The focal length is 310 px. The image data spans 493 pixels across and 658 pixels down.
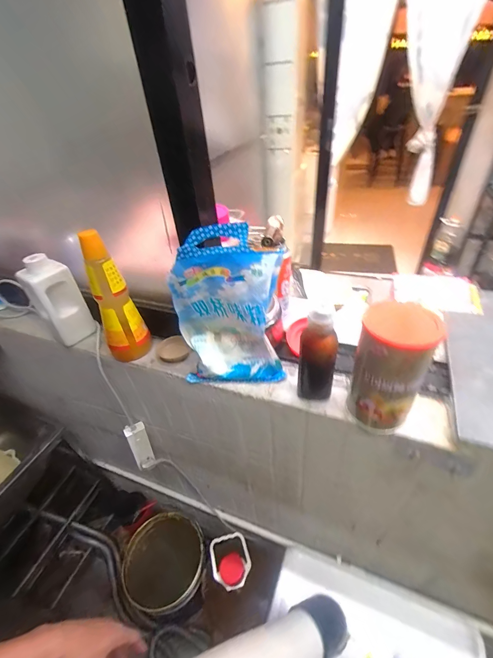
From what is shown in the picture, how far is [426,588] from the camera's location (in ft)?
2.763

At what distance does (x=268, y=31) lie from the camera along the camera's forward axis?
1.956m

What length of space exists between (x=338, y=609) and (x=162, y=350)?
78.1 centimetres

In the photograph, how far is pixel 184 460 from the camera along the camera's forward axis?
0.941 m

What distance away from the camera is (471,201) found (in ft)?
7.064

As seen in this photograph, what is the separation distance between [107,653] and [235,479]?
1.586ft

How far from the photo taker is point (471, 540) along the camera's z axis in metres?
0.623

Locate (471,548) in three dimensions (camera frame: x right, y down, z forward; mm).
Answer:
(475, 463, 644)

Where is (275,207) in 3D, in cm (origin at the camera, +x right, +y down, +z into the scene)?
(23.5, -98.0, 245.9)

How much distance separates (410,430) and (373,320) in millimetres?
227

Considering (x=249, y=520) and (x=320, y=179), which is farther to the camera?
(x=320, y=179)

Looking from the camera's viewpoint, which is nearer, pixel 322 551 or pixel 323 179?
pixel 322 551

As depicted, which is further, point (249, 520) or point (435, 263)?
point (435, 263)

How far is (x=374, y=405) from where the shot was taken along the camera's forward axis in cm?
46.0

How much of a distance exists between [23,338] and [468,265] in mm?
2619

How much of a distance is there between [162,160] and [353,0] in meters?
2.367

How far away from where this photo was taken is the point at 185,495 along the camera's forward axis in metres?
1.156

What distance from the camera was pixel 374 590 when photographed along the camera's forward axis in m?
0.849

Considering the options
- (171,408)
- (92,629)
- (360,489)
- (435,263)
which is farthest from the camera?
(435,263)

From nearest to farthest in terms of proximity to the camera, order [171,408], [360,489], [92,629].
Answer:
[92,629]
[360,489]
[171,408]

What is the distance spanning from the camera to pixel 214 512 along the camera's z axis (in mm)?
1083

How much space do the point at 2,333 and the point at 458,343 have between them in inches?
44.46

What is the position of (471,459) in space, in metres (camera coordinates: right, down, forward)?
(0.335, 0.195, 0.455)
